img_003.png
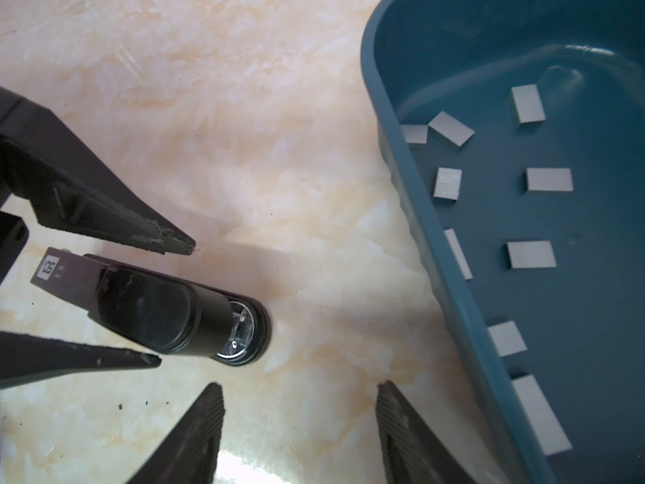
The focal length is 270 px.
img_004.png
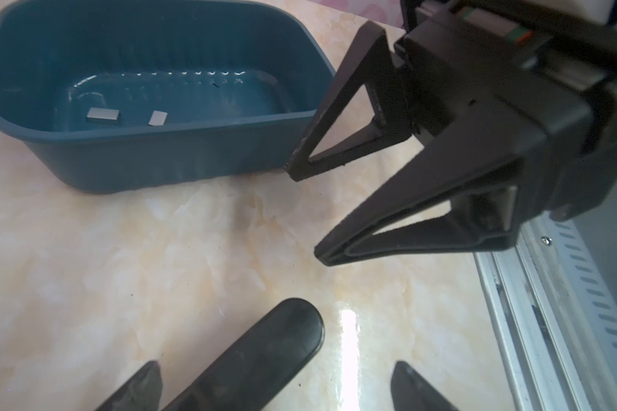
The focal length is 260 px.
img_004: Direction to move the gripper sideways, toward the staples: left.
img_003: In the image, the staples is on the right.
